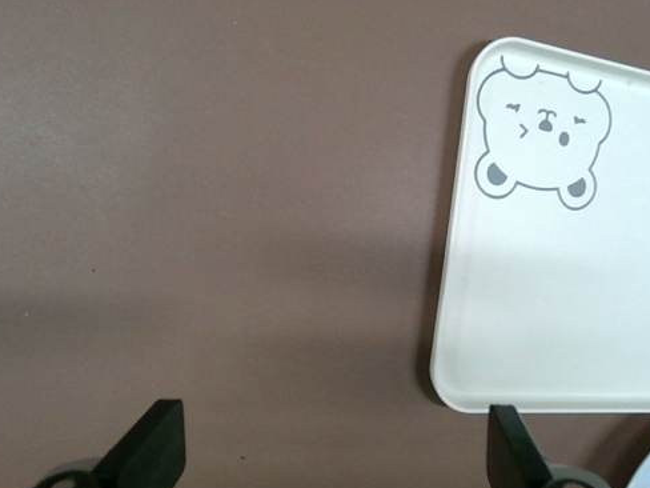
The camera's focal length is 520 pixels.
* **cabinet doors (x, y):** Not found
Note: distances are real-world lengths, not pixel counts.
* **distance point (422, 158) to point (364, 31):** 92 millimetres
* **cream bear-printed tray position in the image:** (632, 258)
